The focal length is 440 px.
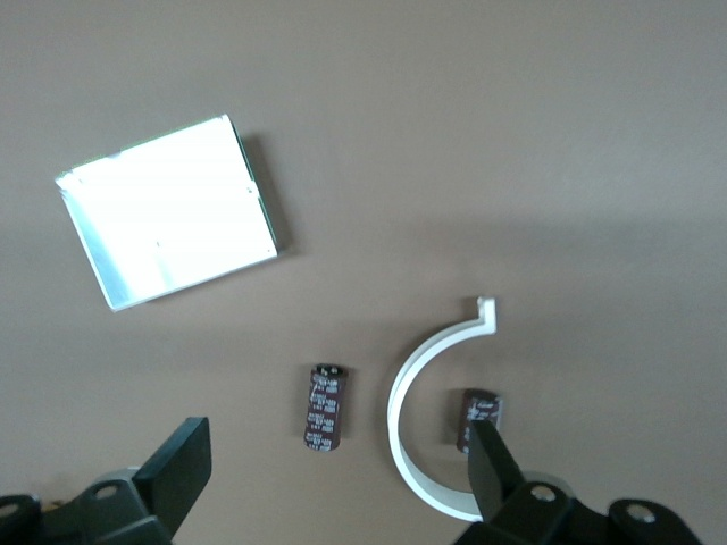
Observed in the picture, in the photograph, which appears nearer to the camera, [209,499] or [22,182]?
[22,182]

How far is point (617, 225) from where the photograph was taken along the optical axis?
1.124 feet

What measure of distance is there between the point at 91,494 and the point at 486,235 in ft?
0.986

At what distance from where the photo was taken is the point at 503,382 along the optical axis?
361 mm

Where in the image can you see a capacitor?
(325, 405)

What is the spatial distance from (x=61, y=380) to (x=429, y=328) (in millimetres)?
309

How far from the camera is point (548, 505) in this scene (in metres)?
0.100

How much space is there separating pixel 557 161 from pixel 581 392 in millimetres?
188

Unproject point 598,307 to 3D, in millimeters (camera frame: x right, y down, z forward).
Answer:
(186, 24, 352)

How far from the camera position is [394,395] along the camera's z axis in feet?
1.121

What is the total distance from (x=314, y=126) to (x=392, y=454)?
26.1cm

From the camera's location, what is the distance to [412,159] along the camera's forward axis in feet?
1.105

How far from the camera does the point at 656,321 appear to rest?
353 mm

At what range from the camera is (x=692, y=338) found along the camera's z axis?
355 mm

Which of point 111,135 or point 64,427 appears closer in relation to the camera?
point 111,135

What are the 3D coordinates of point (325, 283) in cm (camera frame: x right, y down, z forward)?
(-3.3, 0.5, 35.1)

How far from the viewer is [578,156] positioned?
13.21 inches
